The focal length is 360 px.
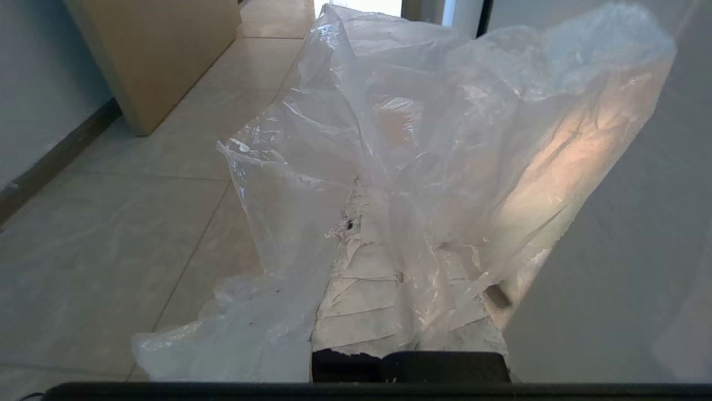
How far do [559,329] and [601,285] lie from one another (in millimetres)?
79

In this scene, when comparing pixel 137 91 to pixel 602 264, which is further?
pixel 137 91

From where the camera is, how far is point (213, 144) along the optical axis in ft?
4.238

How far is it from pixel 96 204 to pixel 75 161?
28.4cm

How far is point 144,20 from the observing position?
1.268 m

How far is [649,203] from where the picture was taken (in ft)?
0.710

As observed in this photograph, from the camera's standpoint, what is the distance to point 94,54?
1097 millimetres

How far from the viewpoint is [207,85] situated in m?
1.625

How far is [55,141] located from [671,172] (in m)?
1.537

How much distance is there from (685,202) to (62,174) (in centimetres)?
151.0

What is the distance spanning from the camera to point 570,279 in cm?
30.6

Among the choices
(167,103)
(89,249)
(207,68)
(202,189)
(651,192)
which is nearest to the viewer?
(651,192)

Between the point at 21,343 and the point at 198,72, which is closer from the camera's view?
the point at 21,343

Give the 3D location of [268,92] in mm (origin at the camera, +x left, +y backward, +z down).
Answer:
(377, -1566, -479)

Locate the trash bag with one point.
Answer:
(445, 138)

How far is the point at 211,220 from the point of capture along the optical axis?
102.7 centimetres

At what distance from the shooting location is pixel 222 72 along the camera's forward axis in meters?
1.720

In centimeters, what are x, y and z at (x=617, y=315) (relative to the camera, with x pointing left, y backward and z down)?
(-18.2, -24.7, 7.8)
